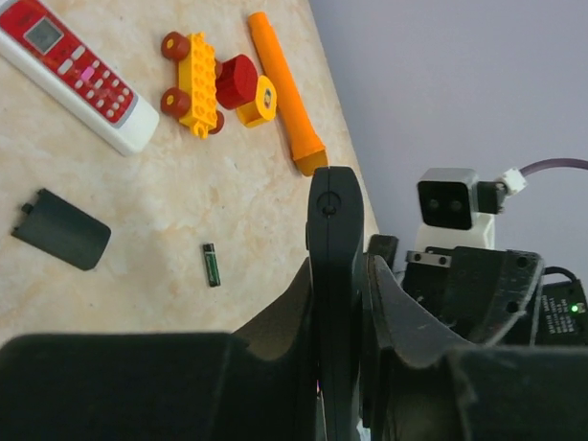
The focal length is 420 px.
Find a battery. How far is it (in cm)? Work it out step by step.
Pixel: (212, 267)
Opposite edges: (207, 244), (215, 285)
Size in pixels = sqrt((215 - 207)^2 + (285 - 244)^2) = 42 px
Actual size: about 4.1 cm
Distance from the camera = focal length * actual size / size in pixels = 420 * 4.1 / 42 = 41.0 cm
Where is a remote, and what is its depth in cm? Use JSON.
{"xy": [16, 24], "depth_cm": 28.0}
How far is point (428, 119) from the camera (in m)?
0.811
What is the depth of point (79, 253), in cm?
29.5
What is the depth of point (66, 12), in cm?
33.3
